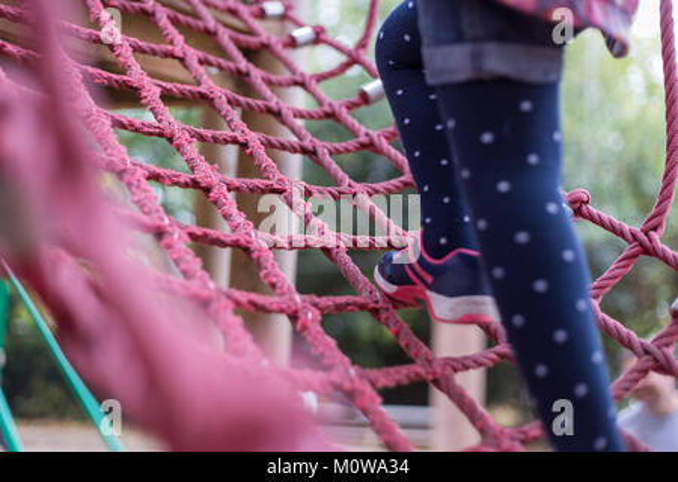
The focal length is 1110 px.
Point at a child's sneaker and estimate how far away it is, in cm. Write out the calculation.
Pixel: (439, 283)
Edges: (377, 265), (494, 303)
Apparent size = √((494 − 377)² + (303 − 265)²) = 123 px
Real size ≈ 15.6 cm
Distance = focal length × real size ÷ apparent size = 1110 × 15.6 ÷ 123 = 140.8 cm
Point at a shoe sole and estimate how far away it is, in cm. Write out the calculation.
Pixel: (442, 303)
Edges: (377, 285), (499, 318)
Apparent size = √((499 − 377)² + (318 − 285)²) = 126 px
Real size ≈ 15.9 cm
Distance = focal length × real size ÷ apparent size = 1110 × 15.9 ÷ 126 = 140.1 cm
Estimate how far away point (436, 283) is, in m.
1.409
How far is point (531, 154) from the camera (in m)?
1.148
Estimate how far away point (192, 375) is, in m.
0.956
